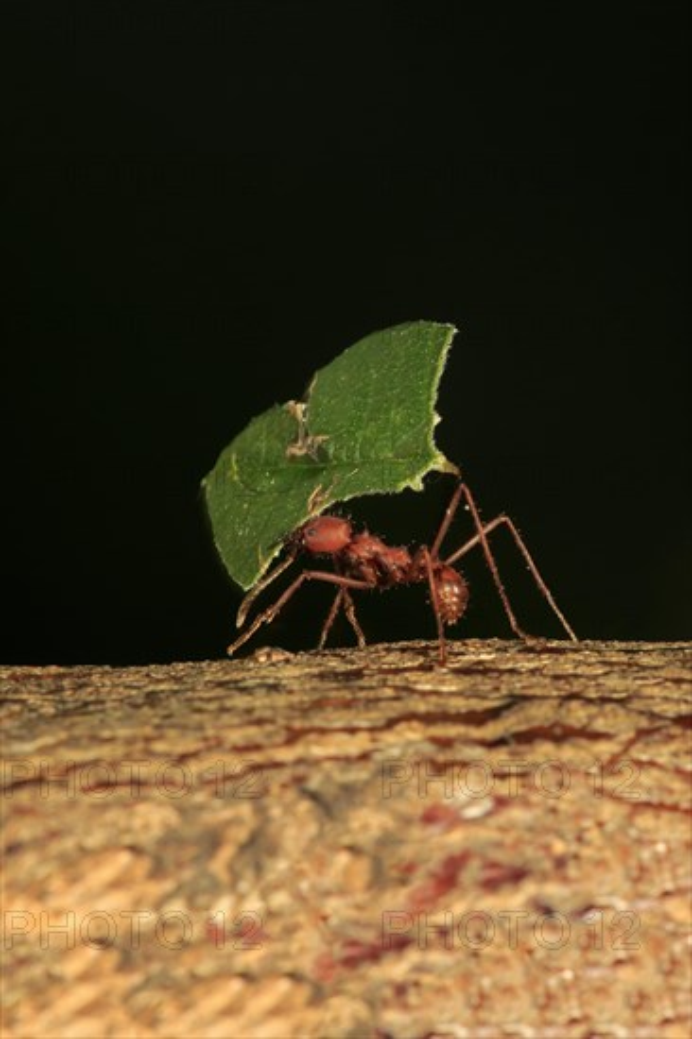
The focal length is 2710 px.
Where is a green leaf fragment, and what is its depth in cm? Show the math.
Position in the image: (329, 444)
Endpoints: (216, 543), (454, 331)
Size in pixels = sqrt((454 - 216)^2 + (543 - 331)^2) = 319 px
Physical size ≈ 1.5 cm
Depth = focal length * physical size / size in pixels = 2710 * 1.5 / 319 = 12.7 cm
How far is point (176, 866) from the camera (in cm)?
11.1
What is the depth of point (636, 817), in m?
0.114
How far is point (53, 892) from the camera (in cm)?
11.0
